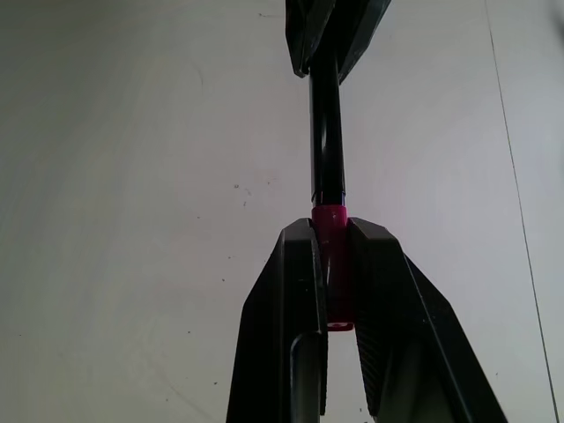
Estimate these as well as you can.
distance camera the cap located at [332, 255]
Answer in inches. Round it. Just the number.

3

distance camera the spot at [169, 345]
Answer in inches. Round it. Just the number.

6

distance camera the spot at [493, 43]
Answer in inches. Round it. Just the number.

14

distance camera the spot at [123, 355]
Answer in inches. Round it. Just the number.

6

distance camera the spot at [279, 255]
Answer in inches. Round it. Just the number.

3

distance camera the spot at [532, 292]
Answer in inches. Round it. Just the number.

10

